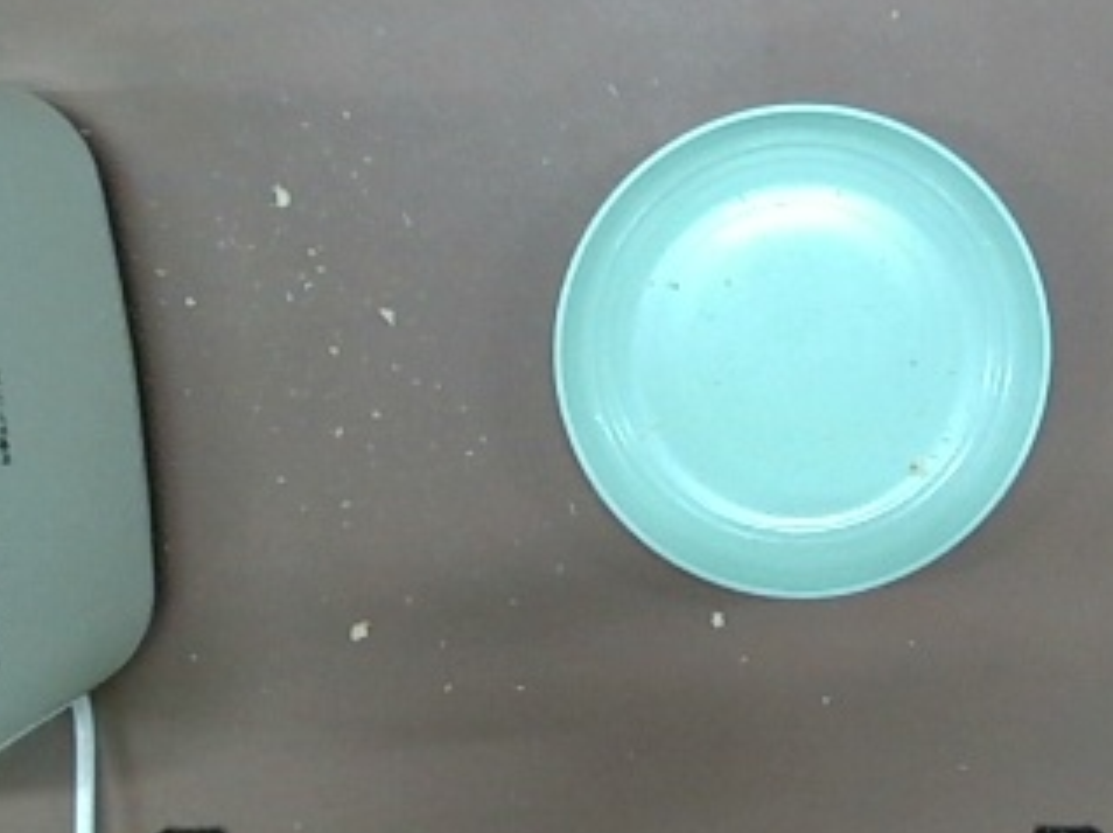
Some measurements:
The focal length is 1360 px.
Width-wise, the mint-green plate seen at [799, 320] comes in at 0.20 meters.
From where the picture was taken, the mint-green plate seen at [799, 320] is about 0.56 meters away.
